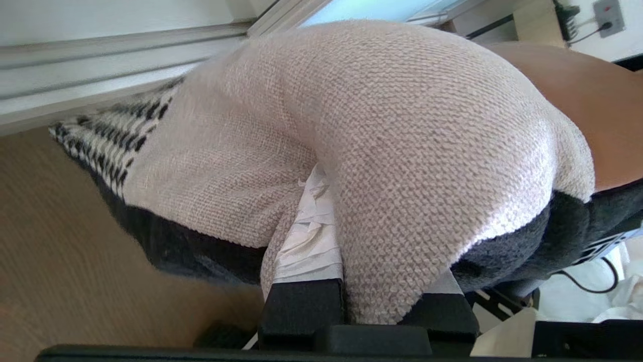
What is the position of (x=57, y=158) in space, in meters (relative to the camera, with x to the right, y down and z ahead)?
(-0.487, -0.050, 0.596)

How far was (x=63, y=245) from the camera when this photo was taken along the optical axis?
0.57 metres

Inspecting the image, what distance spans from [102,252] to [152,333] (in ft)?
0.63

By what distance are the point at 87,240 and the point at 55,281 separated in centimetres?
8.1

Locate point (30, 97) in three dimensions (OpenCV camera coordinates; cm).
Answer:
(-48.4, -14.7, 53.9)

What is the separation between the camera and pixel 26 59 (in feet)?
1.79

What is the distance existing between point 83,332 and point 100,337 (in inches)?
1.23

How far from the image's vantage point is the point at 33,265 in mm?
537

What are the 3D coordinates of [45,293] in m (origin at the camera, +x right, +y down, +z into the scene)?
(-0.459, 0.181, 0.538)

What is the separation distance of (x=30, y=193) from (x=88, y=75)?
0.23m

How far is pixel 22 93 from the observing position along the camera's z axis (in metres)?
0.53

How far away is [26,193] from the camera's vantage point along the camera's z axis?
55.4cm

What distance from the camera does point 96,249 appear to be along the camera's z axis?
1.987 ft

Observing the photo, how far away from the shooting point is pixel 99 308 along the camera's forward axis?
58.7 cm

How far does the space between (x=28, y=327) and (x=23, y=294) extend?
5.3 centimetres

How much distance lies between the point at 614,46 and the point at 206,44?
1.93 meters

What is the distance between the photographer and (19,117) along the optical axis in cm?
52.4

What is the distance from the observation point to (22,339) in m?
0.51
